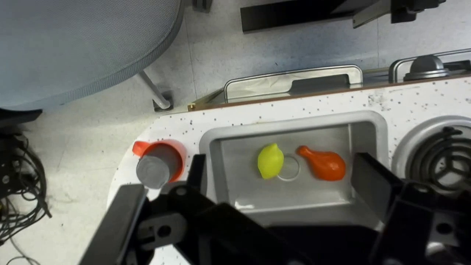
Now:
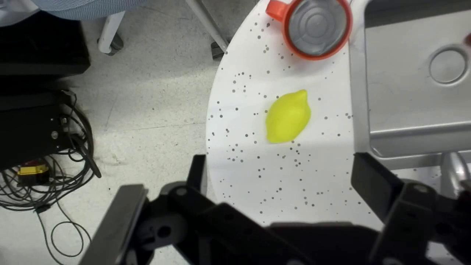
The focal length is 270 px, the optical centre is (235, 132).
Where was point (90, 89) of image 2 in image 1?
[42, 133]
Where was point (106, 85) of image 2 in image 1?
[58, 130]
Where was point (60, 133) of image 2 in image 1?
[12, 176]
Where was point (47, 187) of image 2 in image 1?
[1, 225]
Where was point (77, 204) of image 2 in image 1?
[31, 240]
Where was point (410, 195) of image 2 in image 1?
on the gripper
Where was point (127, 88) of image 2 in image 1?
[78, 132]
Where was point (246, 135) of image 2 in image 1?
hidden
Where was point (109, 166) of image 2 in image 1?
[61, 203]
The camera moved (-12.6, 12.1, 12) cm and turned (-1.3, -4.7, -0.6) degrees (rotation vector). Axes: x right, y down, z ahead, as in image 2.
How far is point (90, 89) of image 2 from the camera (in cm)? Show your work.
Same point in image 1: (42, 133)
Lens distortion: small
Without the rotation = (42, 133) rotated by (1.3, 4.7, 0.6) degrees = (74, 125)
Shift in y = 125 - 89 = 36 px
Pixels from centre = 125 - 132 = -7 px
Depth = (focal length * move down - pixels from centre * move ahead) / shift = (270 * 12.1 - (-7) * 12) / 36 = (3267 - (-84)) / 36 = 3351 / 36 = 93.1 cm
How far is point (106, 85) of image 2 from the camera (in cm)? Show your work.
Same point in image 1: (58, 130)
Lens distortion: small
Without the rotation = (58, 130) rotated by (1.3, 4.7, 0.6) degrees = (88, 122)
Shift in y = 122 - 85 = 37 px
Pixels from centre = 122 - 132 = -10 px
Depth = (focal length * move down - pixels from centre * move ahead) / shift = (270 * 12.1 - (-10) * 12) / 37 = (3267 - (-120)) / 37 = 3387 / 37 = 91.5 cm
